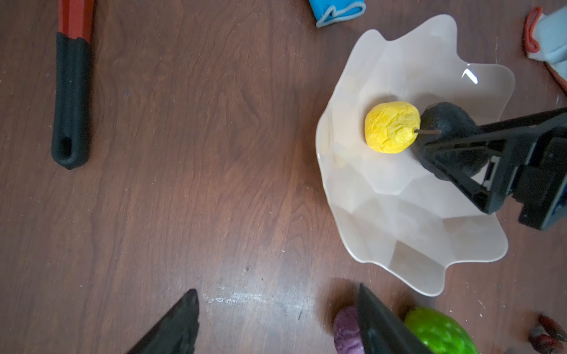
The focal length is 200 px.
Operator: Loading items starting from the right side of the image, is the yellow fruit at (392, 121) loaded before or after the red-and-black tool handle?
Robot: Before.
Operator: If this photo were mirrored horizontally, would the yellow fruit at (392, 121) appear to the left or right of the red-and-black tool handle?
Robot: Left.
